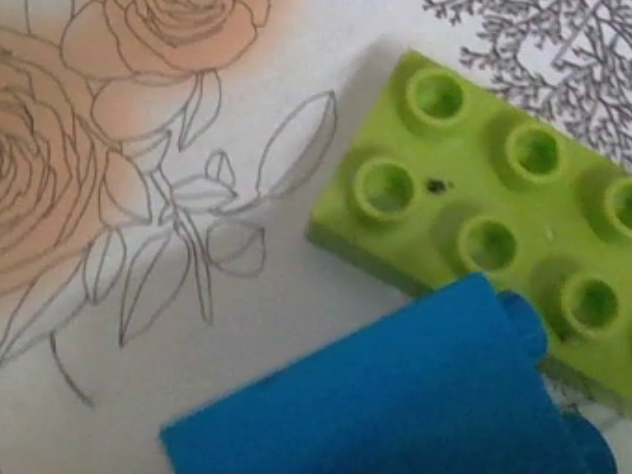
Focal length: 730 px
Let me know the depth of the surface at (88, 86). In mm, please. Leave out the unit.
113

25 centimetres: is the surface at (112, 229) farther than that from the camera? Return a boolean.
False

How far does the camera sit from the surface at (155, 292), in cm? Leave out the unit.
10.6

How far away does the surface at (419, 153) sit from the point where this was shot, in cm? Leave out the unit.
10.6

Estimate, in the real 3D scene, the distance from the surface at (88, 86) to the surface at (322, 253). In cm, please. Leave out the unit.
4.5

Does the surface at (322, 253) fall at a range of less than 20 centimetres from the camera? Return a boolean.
True

